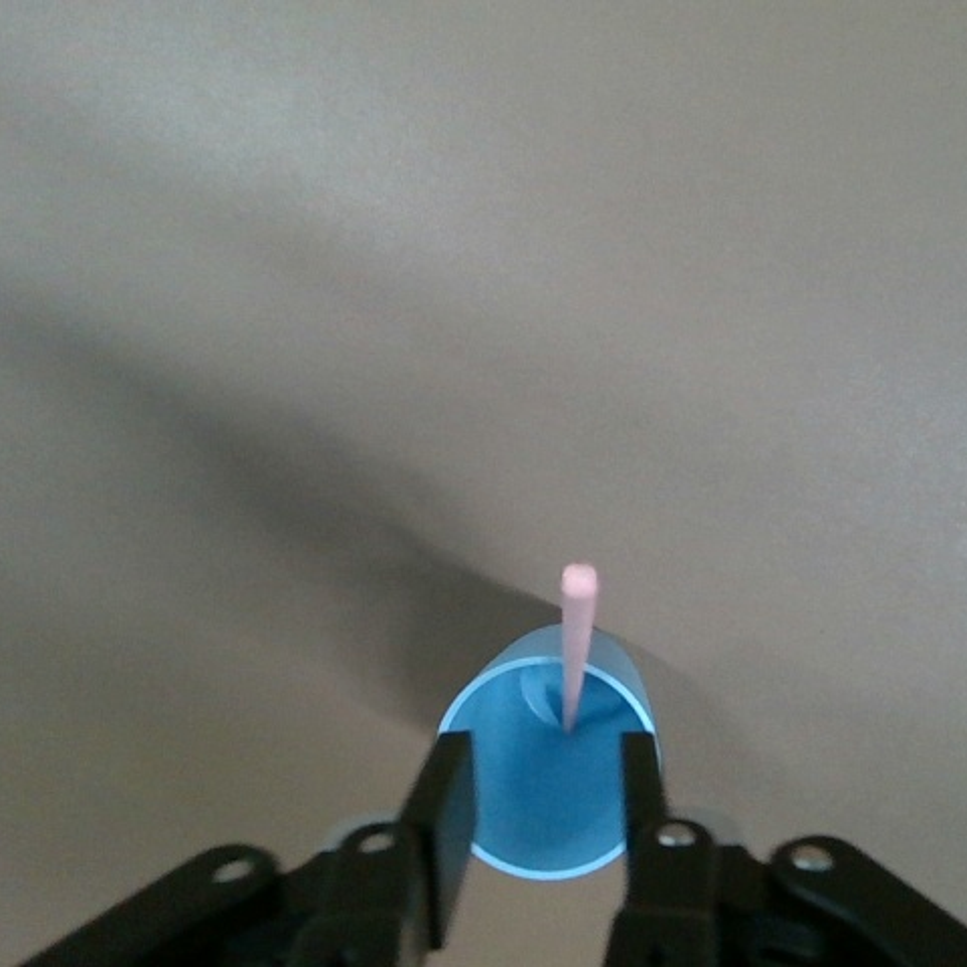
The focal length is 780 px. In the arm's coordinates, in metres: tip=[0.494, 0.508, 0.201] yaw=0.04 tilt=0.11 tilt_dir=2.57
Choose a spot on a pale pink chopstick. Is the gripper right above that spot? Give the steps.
Pale pink chopstick: pixel (575, 679)
Going straight down, the gripper lands at: (610, 592)
Gap right in the image: about -0.010 m
Gap up in the image: about -0.024 m
Image right, in the arm's axes = (cos(yaw), sin(yaw)) = (cos(0.04), sin(0.04)) = (0.999, 0.040)
Image up, in the arm's axes = (-sin(yaw), cos(yaw)) = (-0.040, 0.999)
Move = gap right * image right + gap up * image up = -0.010 * (0.999, 0.040) + (-0.024) * (-0.040, 0.999) = (-0.009, -0.024) m
New position = tip + move = (0.494, 0.508) + (-0.009, -0.024) = (0.485, 0.484) m
Length of the move = sqrt((-0.009)^2 + (-0.024)^2) = 0.026 m
Lined up (within 0.02 m)? 0.026 >= 0.02, so no
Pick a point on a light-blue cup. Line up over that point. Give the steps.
Light-blue cup: pixel (550, 810)
Going straight down, the gripper lands at: (610, 592)
Gap right in the image: about -0.020 m
Gap up in the image: about -0.076 m
Image right, in the arm's axes = (cos(yaw), sin(yaw)) = (cos(0.04), sin(0.04)) = (0.999, 0.040)
Image up, in the arm's axes = (-sin(yaw), cos(yaw)) = (-0.040, 0.999)
Move = gap right * image right + gap up * image up = -0.020 * (0.999, 0.040) + (-0.076) * (-0.040, 0.999) = (-0.017, -0.077) m
New position = tip + move = (0.494, 0.508) + (-0.017, -0.077) = (0.477, 0.431) m
Length of the move = sqrt((-0.017)^2 + (-0.077)^2) = 0.079 m
Lined up to begin with (within 0.02 m)? 0.079 >= 0.02, so no
